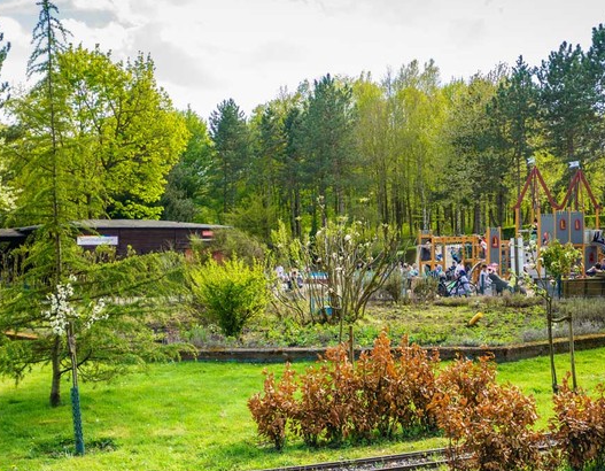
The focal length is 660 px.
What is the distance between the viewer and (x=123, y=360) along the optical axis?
10593mm

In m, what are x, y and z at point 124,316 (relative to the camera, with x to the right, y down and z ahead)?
(-2.91, 1.33, 10.69)

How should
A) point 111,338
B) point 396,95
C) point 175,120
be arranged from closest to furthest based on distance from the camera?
point 111,338 → point 175,120 → point 396,95

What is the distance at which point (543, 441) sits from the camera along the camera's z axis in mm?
7878

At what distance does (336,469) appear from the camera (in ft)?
25.1

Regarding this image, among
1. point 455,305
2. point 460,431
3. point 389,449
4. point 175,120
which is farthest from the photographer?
point 175,120

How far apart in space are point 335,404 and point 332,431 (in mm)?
389

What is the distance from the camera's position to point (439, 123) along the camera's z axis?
51.4 meters

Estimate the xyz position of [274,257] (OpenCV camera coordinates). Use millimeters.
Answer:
(-969, 808, 23154)

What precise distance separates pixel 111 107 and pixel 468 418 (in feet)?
123

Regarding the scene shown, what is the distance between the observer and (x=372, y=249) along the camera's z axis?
64.3 ft

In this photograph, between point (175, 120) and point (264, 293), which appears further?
point (175, 120)

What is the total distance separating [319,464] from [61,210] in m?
5.81

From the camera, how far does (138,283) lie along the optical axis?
10.6 metres

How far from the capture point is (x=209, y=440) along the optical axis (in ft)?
30.0

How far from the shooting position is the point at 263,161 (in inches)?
2178

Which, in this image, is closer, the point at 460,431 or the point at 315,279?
the point at 460,431

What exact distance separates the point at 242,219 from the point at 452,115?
1683cm

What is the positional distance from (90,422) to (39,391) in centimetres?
288

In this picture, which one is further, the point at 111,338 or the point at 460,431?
the point at 111,338

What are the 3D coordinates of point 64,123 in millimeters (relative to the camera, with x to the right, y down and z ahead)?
(-3721, -1732, 10499)

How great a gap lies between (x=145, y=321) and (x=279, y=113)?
5332 cm

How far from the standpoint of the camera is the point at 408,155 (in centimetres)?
5104
